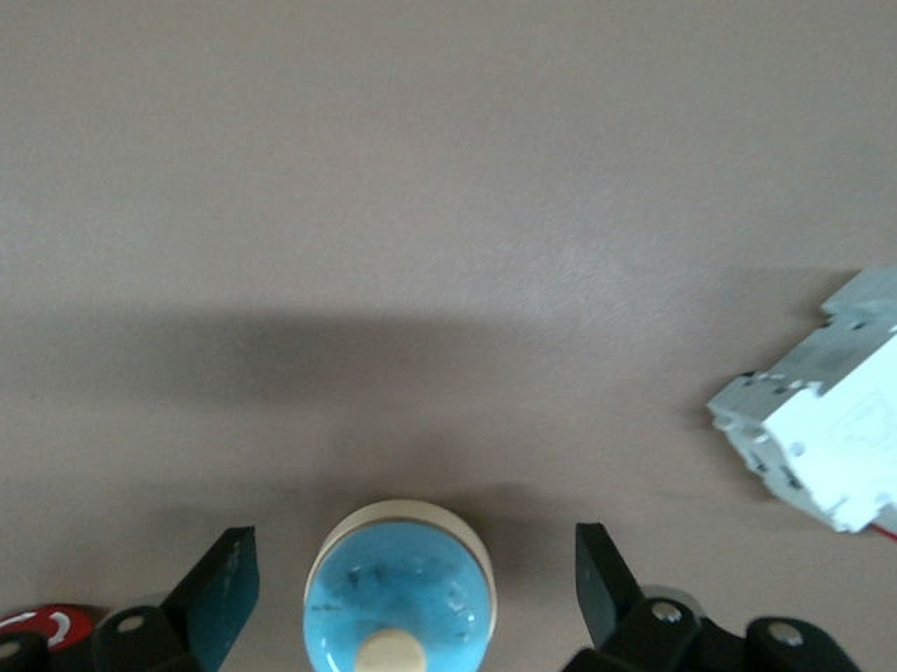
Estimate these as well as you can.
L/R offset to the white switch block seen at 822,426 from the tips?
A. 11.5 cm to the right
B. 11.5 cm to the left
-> A. 11.5 cm to the right
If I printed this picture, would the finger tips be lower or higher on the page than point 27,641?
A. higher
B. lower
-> A. higher
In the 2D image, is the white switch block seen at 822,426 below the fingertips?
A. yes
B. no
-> B. no
